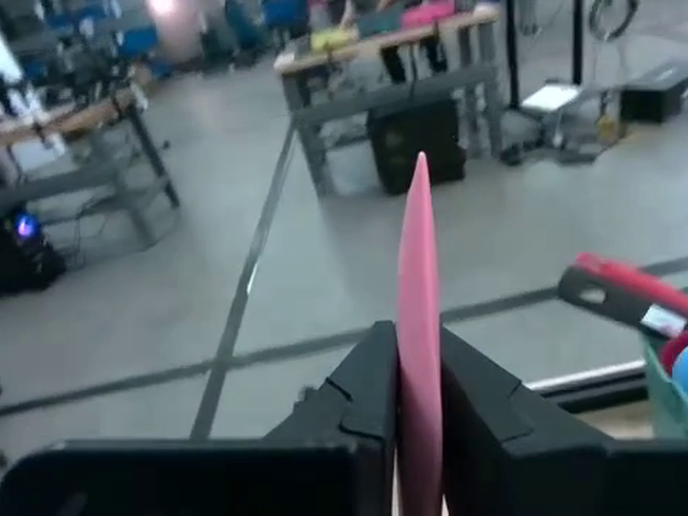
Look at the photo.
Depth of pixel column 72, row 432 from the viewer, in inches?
67.2
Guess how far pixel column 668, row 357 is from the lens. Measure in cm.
28.0
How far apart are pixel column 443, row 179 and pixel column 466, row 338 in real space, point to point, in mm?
1284
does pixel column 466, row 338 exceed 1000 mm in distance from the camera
Yep.
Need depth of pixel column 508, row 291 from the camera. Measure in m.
1.806
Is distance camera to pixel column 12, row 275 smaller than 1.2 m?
Nope.
